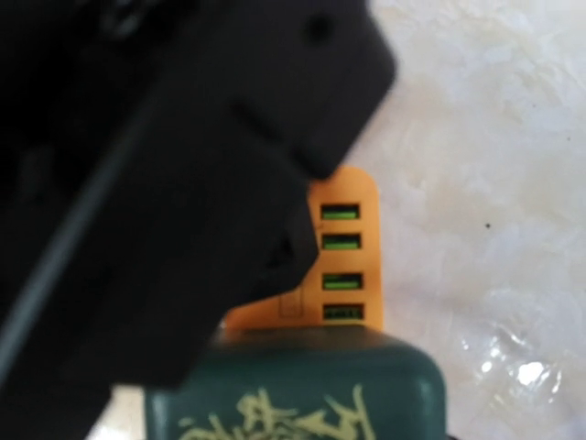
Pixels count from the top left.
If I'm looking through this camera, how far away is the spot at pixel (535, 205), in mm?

About 176 millimeters.

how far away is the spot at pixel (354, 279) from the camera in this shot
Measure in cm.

About 14.2 centimeters.

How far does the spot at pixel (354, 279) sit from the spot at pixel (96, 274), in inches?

About 4.6 inches.

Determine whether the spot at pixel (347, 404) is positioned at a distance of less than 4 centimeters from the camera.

No.

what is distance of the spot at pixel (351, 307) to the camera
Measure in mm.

About 141 millimeters.

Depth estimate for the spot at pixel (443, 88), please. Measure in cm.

About 18.5 centimeters.

